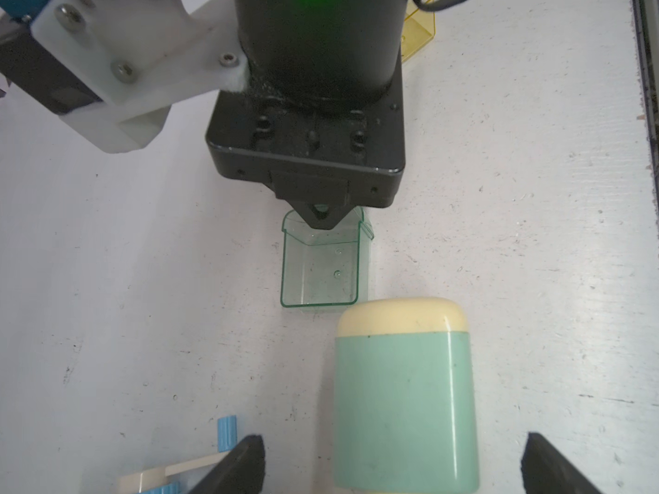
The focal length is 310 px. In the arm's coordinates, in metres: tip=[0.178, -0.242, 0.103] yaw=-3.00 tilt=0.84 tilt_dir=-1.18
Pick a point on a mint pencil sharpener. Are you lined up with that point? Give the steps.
Mint pencil sharpener: pixel (405, 400)
Spot straight below the gripper: (394, 431)
Gap right in the image ≈ 0.005 m
Gap up in the image ≈ 0.010 m
Image right, in the arm's axes = (cos(yaw), sin(yaw)) = (cos(-3.00), sin(-3.00)) = (-0.990, -0.141)
Image up, in the arm's axes = (-sin(yaw), cos(yaw)) = (0.141, -0.990)
Move = gap right × image right + gap up × image up = 0.005 × (-0.990, -0.141) + 0.010 × (0.141, -0.990) = (-0.004, -0.011) m
Goal = tip + move = (0.178, -0.242) + (-0.004, -0.011) = (0.174, -0.253) m
Distance to move = √((-0.004)² + (-0.011)²) = 0.012 m
Lined up (within 0.02 m)? 0.012 < 0.02, so yes
